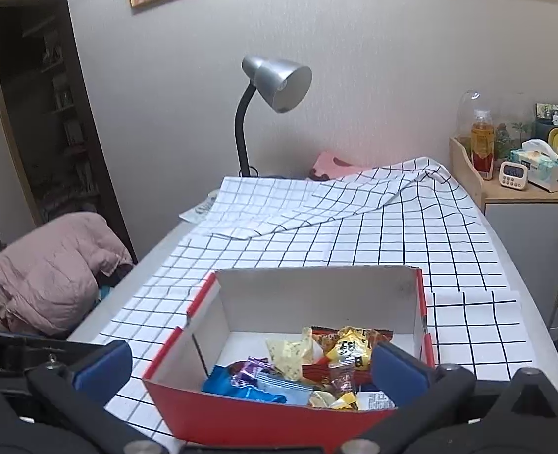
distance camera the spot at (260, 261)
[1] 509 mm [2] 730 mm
2

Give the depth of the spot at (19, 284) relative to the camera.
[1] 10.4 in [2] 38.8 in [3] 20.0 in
2

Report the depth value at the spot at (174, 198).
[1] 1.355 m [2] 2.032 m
1

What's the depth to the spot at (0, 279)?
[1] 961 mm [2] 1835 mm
1

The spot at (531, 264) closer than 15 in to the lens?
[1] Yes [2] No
2

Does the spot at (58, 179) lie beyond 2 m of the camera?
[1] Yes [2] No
1

